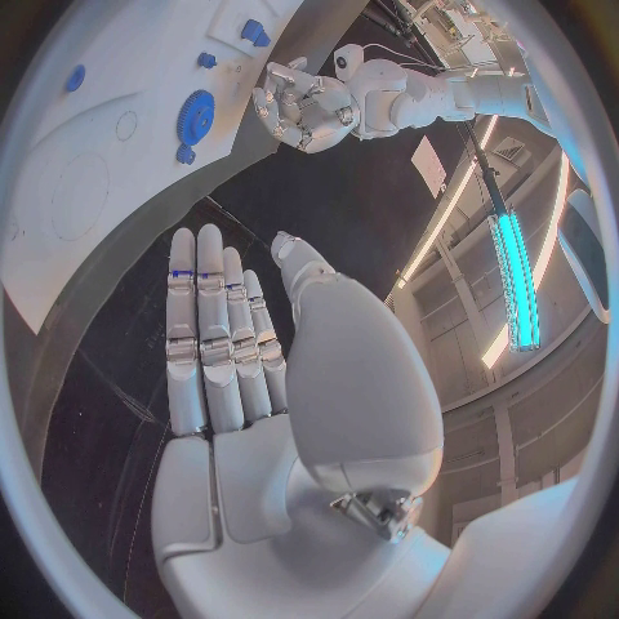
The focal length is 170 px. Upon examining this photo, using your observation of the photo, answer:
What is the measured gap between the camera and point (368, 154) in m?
0.853

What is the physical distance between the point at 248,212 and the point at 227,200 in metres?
0.145

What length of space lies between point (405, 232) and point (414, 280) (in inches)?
87.34

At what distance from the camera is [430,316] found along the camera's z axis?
2486mm

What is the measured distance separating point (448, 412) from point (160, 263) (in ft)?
7.338

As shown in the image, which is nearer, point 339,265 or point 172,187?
point 172,187

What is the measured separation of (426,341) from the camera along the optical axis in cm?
235.3

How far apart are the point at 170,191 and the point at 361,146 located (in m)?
1.059

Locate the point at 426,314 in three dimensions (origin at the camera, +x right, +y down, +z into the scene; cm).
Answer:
(210.7, 7.1, 253.8)

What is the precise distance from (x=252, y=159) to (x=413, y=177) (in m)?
1.044

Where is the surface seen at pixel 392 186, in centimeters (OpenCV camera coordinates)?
(57.8, -63.4, 93.0)

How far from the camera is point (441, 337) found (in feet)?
7.390

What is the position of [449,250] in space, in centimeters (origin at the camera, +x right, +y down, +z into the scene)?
(246.8, -78.5, 225.4)

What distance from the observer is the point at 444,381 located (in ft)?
6.472

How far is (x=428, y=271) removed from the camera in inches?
105.19

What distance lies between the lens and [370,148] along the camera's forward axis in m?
0.838

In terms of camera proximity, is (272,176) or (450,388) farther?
(450,388)

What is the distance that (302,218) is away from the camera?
3.340 feet

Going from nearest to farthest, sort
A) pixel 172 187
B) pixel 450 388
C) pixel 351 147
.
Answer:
pixel 172 187 → pixel 351 147 → pixel 450 388

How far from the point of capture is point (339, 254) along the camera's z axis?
3.701 ft

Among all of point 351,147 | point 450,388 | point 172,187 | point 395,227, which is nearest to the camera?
point 172,187

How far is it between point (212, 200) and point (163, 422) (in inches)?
38.19

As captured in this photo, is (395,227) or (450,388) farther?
(450,388)
